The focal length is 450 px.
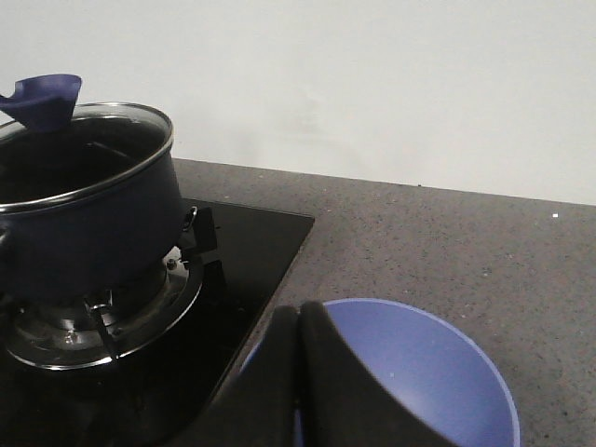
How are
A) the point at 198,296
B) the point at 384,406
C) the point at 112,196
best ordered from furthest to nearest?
the point at 198,296, the point at 112,196, the point at 384,406

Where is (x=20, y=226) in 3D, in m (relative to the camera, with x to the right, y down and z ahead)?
(-0.177, 0.008, 0.290)

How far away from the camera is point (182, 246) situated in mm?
445

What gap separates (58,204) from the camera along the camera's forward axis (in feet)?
0.941

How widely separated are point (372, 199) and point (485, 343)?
225mm

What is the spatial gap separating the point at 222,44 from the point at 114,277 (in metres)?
0.317

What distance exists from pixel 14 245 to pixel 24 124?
3.54 inches

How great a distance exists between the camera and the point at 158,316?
38.8 centimetres

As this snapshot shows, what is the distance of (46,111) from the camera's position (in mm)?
324

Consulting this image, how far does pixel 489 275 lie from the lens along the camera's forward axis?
0.423 meters

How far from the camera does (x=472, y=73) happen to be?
46.9cm

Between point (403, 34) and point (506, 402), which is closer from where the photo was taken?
point (506, 402)

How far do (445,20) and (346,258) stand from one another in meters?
0.253

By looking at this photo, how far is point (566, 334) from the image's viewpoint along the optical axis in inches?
14.25

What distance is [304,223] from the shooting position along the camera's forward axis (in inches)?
19.75

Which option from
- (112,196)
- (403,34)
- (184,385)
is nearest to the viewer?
(112,196)

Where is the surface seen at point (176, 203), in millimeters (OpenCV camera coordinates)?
(-103, -9, 376)

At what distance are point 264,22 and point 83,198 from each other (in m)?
0.306

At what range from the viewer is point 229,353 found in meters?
0.361

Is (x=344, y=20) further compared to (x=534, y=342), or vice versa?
(x=344, y=20)

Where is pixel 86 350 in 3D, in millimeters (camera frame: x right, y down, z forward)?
(-169, 107, 361)

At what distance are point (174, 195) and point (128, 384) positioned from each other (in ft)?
0.482

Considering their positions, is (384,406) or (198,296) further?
(198,296)
